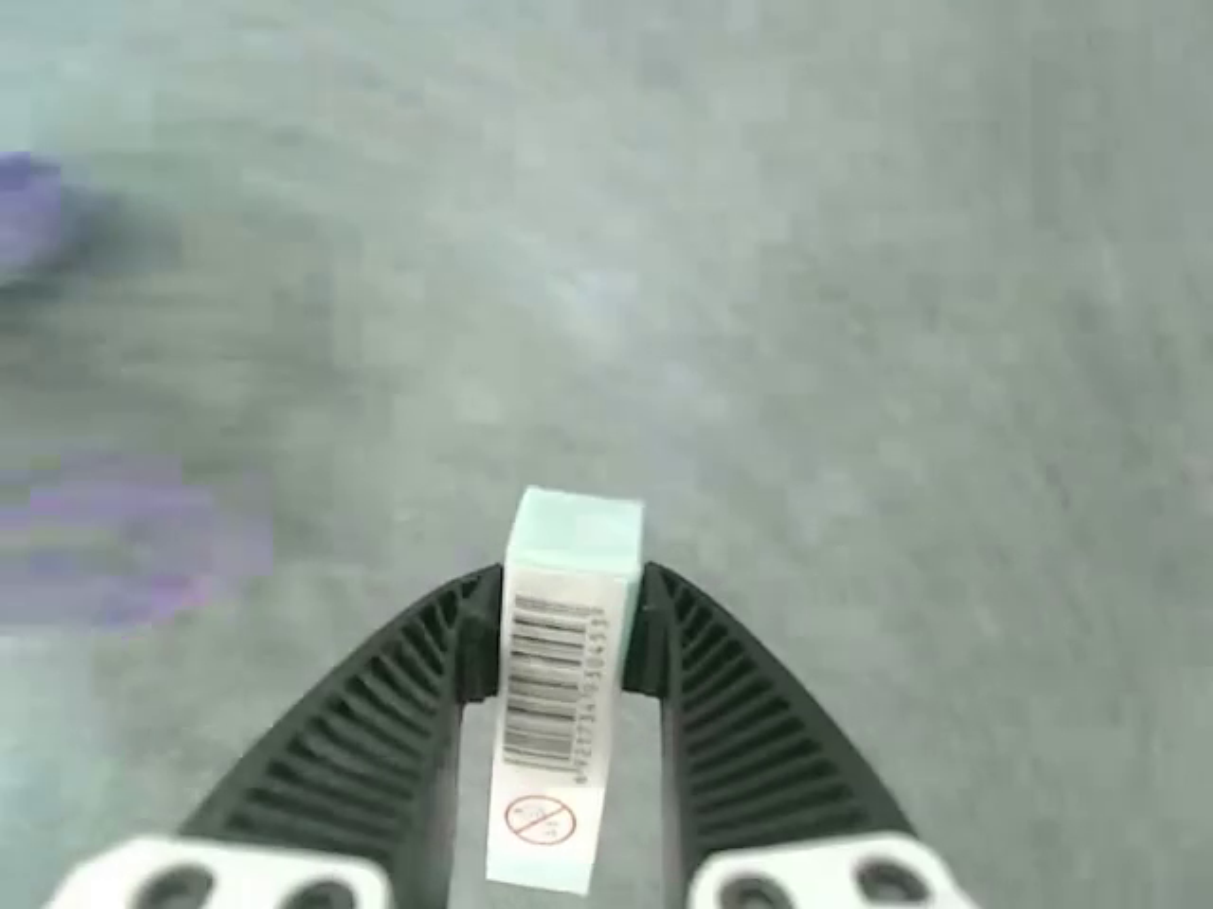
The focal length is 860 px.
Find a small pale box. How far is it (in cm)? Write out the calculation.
Location: (560, 701)
Opposite edges: (499, 683), (614, 699)
Size in pixels = √((614 − 499)² + (699 − 683)²) = 116 px
True size ≈ 1.7 cm
Distance from the camera = focal length × true size / size in pixels = 860 × 1.7 / 116 = 12.6 cm
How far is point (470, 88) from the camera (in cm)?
25.0
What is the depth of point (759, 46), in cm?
23.7
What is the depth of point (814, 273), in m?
0.24
